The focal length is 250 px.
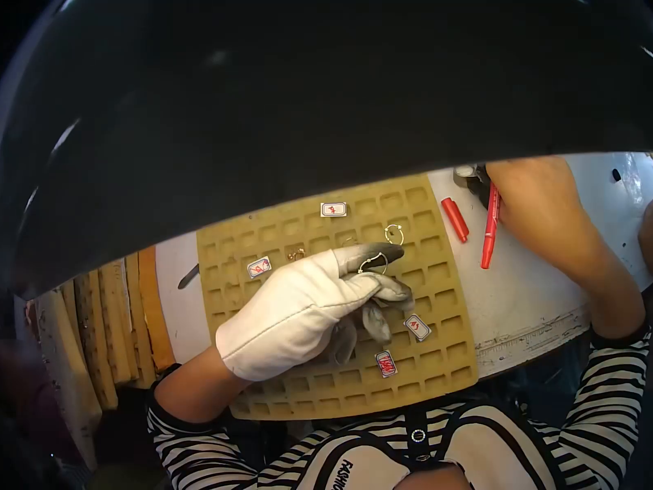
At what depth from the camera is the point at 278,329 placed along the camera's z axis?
14.1cm

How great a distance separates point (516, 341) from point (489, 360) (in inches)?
1.40

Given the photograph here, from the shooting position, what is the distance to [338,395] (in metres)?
0.20

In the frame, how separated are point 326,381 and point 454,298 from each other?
0.456 ft

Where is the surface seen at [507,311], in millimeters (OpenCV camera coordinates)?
(178, 67, 195)

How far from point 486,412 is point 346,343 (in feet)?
0.56

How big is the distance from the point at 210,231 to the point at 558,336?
40.9cm

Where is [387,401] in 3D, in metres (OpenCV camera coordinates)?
(0.053, 0.143, 0.192)

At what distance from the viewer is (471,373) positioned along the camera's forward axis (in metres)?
0.18

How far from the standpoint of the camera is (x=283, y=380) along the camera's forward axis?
0.22 metres

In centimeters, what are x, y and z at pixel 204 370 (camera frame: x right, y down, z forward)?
(-9.7, 9.7, 16.1)

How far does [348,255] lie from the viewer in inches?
6.51

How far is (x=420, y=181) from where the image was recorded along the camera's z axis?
228 mm

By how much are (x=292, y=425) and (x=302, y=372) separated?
35.3 cm

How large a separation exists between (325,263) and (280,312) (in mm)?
43

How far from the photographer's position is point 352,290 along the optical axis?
6.06 inches

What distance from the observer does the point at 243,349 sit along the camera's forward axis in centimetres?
14.2

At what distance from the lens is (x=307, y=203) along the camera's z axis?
24.7 centimetres
